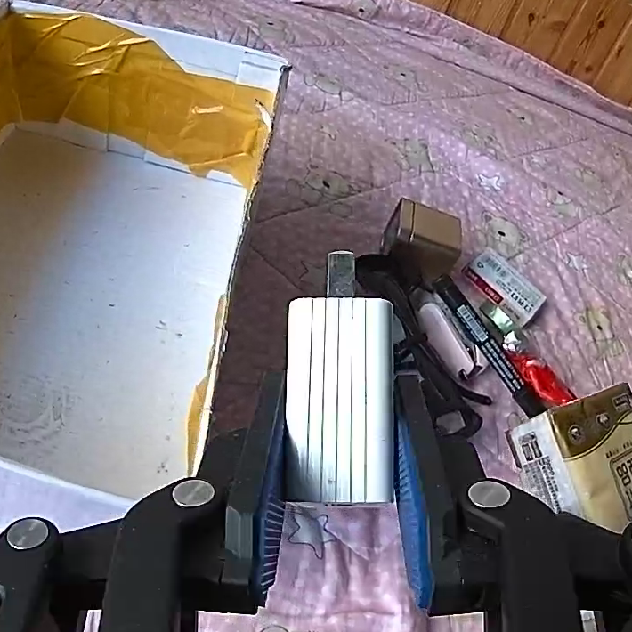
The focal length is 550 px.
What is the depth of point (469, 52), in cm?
76.9
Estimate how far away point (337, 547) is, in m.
0.267
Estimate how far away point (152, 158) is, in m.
0.424
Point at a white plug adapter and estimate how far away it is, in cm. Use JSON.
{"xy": [340, 391], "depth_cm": 10.4}
